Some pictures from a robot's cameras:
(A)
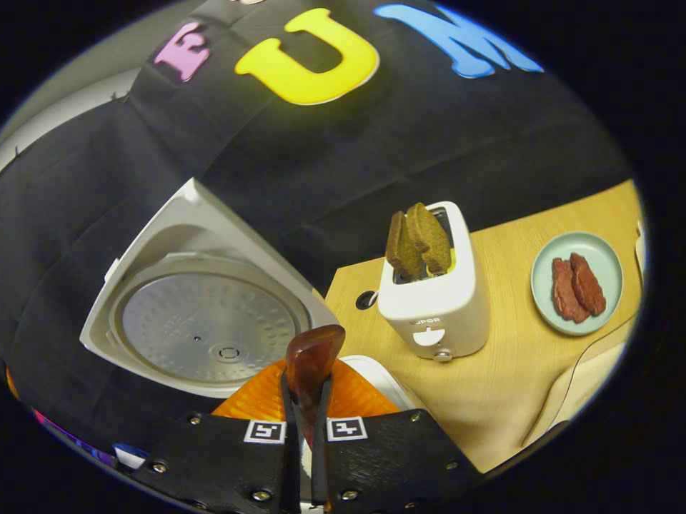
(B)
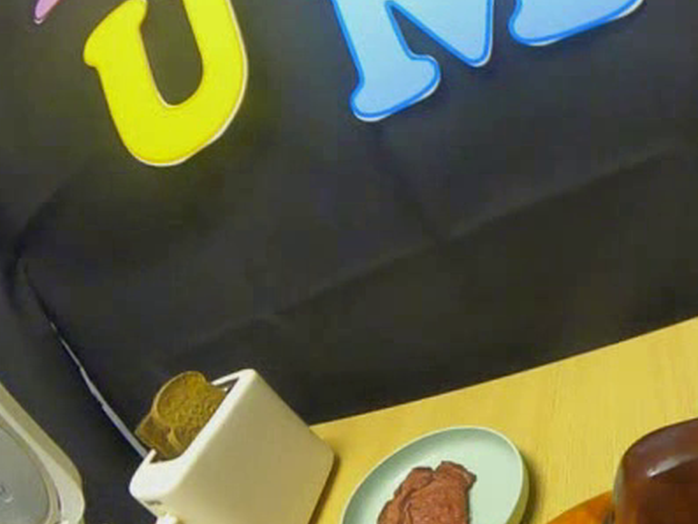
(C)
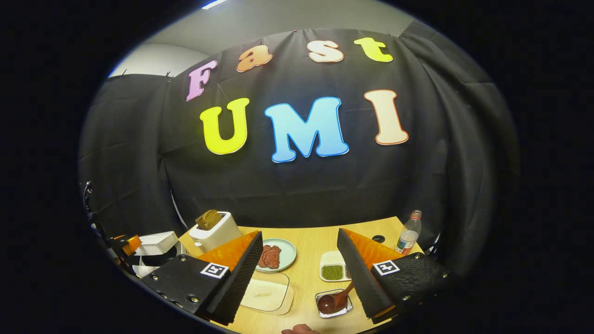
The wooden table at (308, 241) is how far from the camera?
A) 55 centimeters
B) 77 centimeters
A
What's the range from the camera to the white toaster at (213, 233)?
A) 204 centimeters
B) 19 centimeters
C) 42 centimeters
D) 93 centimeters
C
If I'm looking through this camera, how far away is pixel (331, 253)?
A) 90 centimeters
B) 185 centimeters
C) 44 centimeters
C
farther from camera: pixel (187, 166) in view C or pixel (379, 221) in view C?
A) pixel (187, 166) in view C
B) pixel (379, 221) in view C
A
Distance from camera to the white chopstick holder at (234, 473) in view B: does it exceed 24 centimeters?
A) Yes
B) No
A
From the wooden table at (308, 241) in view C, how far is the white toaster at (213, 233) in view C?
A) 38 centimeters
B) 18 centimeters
A
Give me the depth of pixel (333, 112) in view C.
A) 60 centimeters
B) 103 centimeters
A
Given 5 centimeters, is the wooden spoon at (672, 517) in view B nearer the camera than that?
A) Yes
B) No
B
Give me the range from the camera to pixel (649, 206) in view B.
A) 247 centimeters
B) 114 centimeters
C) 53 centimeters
C
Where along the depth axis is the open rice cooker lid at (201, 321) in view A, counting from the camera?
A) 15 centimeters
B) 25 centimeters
A
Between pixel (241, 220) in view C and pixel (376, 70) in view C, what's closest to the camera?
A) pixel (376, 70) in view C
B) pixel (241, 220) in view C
A
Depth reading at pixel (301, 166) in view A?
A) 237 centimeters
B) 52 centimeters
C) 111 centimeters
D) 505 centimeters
B
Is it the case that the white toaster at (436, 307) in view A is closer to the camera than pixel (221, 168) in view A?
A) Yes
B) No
A
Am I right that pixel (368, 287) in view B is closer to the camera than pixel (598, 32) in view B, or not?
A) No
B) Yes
A
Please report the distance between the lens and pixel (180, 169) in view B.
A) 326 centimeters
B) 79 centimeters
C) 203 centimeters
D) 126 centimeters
B
